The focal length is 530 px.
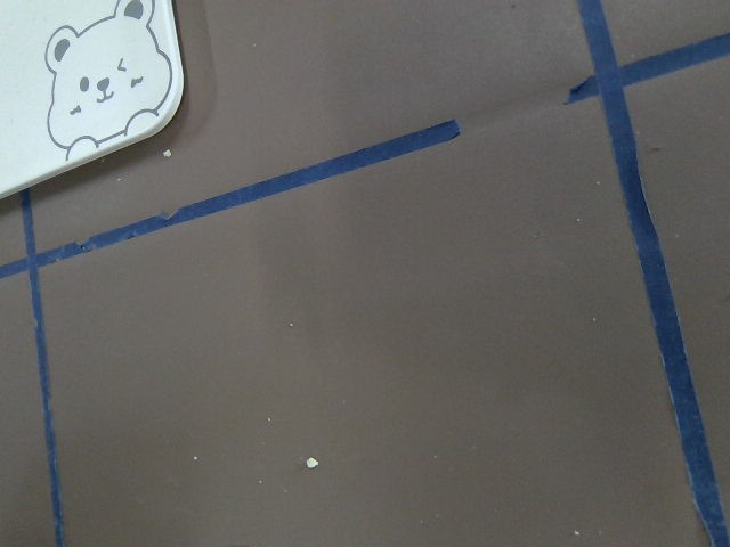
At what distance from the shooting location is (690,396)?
229 mm

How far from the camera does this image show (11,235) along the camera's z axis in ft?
1.310

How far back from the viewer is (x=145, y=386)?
344 millimetres

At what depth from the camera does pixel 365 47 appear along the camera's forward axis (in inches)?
11.64

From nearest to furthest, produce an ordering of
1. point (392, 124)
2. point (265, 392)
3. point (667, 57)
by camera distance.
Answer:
1. point (667, 57)
2. point (392, 124)
3. point (265, 392)

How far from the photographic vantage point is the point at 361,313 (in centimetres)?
29.0

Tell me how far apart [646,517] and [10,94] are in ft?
1.628

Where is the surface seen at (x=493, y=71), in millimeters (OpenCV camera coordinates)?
(65, -102, 268)

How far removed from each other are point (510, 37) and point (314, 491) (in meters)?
0.264

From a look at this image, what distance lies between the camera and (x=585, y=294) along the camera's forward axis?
0.247 m

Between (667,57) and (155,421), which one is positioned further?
(155,421)

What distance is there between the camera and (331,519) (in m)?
0.291

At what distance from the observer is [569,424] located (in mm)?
247

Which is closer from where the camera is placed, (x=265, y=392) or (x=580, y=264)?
(x=580, y=264)

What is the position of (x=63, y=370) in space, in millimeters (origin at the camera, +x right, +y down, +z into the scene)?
(-215, 70, 373)

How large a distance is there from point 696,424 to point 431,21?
23.4 cm

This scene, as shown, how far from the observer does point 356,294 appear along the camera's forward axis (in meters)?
0.291

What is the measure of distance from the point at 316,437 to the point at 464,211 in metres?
0.149

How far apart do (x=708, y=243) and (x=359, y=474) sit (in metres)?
0.204

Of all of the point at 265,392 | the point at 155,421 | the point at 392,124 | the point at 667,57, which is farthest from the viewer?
the point at 155,421

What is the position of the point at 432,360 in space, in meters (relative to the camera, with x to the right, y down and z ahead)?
(0.034, 0.046, 0.274)

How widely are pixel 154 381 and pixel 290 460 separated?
0.355 ft

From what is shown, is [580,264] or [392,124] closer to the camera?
[580,264]
